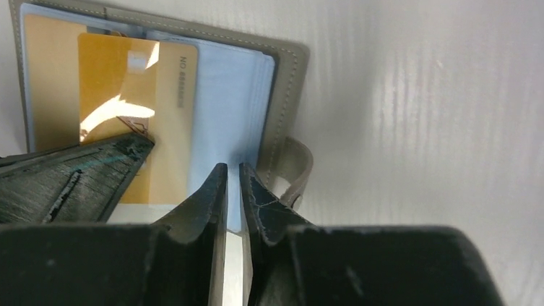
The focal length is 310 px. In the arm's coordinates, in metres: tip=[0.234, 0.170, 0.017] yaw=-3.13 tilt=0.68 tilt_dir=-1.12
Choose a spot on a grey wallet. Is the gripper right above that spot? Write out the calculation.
Grey wallet: at (285, 157)
Where the gripper would land: (236, 164)
Gap right in the image: about 0.024 m
Gap up in the image: about 0.006 m
Image right, in the arm's axes = (cos(yaw), sin(yaw)) = (cos(-3.13), sin(-3.13)) = (-1.000, -0.012)
Image up, in the arm's axes = (-sin(yaw), cos(yaw)) = (0.012, -1.000)
Move = gap right * image right + gap up * image up = 0.024 * (-1.000, -0.012) + 0.006 * (0.012, -1.000) = (-0.024, -0.006) m
Target = tip + move = (0.234, 0.170) + (-0.024, -0.006) = (0.210, 0.164) m
Length of the move = sqrt((-0.024)^2 + (-0.006)^2) = 0.025 m
Lined up (within 0.02 m)? 0.025 >= 0.02, so no
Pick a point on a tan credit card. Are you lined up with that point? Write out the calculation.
Tan credit card: at (136, 72)
Where the gripper would land: (236, 164)
Gap right in the image: about -0.047 m
Gap up in the image: about 0.045 m
Image right, in the arm's axes = (cos(yaw), sin(yaw)) = (cos(-3.13), sin(-3.13)) = (-1.000, -0.012)
Image up, in the arm's axes = (-sin(yaw), cos(yaw)) = (0.012, -1.000)
Move = gap right * image right + gap up * image up = -0.047 * (-1.000, -0.012) + 0.045 * (0.012, -1.000) = (0.048, -0.044) m
Target = tip + move = (0.234, 0.170) + (0.048, -0.044) = (0.282, 0.126) m
Length of the move = sqrt(0.048^2 + (-0.044)^2) = 0.065 m
Lined up (within 0.02 m)? 0.065 >= 0.02, so no
